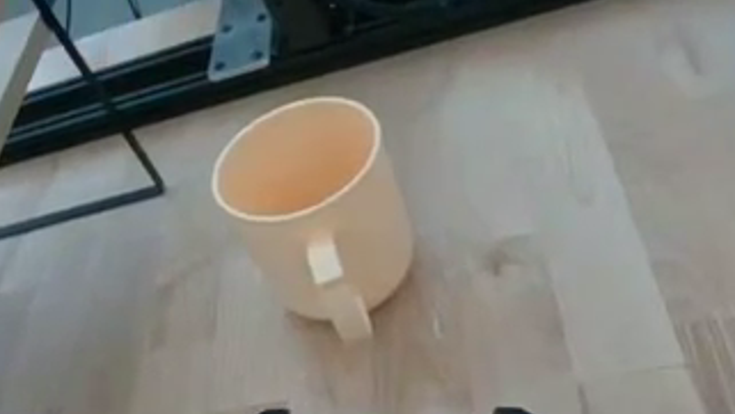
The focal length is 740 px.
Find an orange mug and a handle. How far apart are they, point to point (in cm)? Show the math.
Orange mug: at (278, 154), depth ≈ 39.2 cm
Handle: at (349, 314), depth ≈ 34.1 cm
Gap across the image ≈ 9.2 cm
Depth gap = 39.2 - 34.1 = 5.1 cm
Total distance = √(gap across the image² + depth gap²) = √(9.2² + 5.1²) = 10.5 cm
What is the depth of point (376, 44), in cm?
54.3
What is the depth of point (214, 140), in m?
0.554
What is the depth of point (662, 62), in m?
0.449
